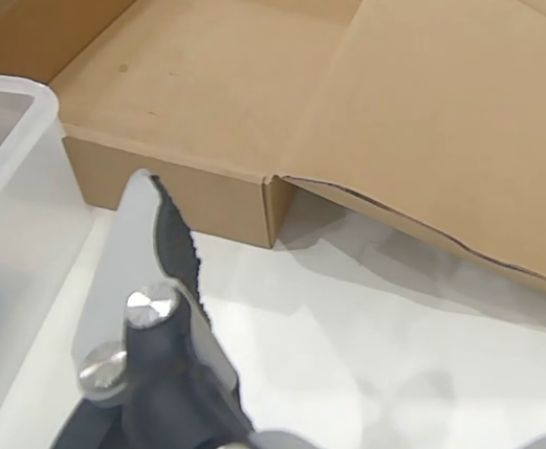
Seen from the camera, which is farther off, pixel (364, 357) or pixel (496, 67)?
Comparing how far pixel (364, 357) and pixel (496, 67) are from the camera, the farther is pixel (496, 67).
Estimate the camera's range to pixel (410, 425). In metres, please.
In camera coordinates, pixel (410, 425) has a depth of 0.261 metres.
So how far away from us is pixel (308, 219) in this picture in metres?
From the viewpoint of this photo, pixel (308, 219) is 0.333 metres away.
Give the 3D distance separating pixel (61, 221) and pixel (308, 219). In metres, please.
The distance of pixel (61, 221) from pixel (308, 219) is about 0.135 metres.
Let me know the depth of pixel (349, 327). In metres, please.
From the lens, pixel (349, 327) is about 0.292 metres away.
